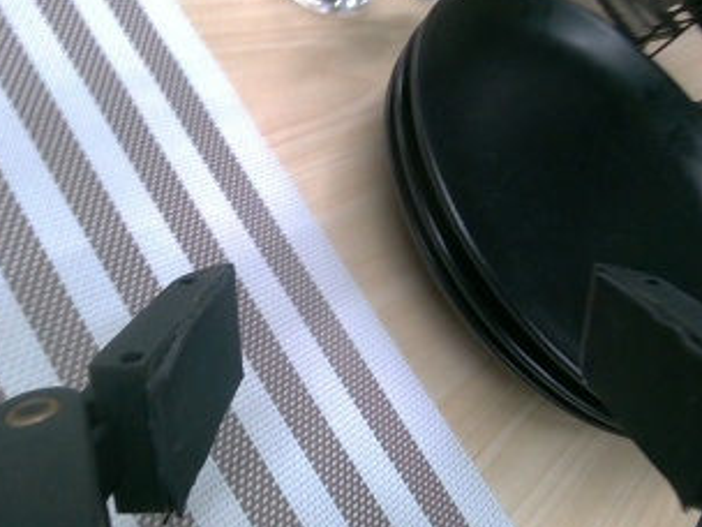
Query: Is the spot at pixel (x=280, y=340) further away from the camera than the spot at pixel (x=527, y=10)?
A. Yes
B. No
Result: B
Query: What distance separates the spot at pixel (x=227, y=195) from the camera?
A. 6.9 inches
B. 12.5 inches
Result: A
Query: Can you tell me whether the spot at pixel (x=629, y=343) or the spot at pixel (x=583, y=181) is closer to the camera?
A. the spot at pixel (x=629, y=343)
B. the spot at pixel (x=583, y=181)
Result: A
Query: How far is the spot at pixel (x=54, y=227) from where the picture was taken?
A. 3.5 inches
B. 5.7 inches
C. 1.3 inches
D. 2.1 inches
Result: B
